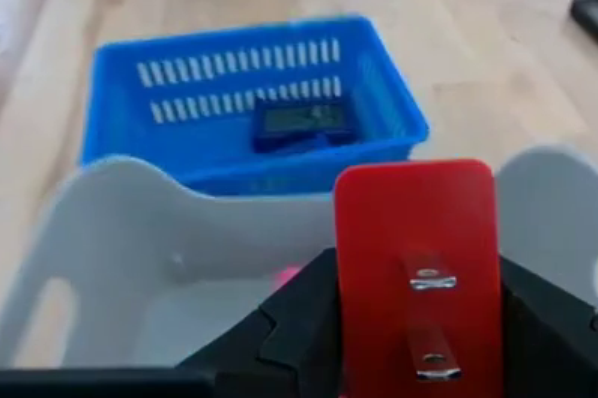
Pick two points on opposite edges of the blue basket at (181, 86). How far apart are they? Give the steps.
True size ≈ 14.9 cm
Opposite edges: (86, 129), (410, 96)
Size in the image = √((410 - 86)² + (129 - 96)²) = 326 px
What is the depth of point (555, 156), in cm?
18.6
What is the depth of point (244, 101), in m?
0.294
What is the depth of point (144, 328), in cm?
21.0
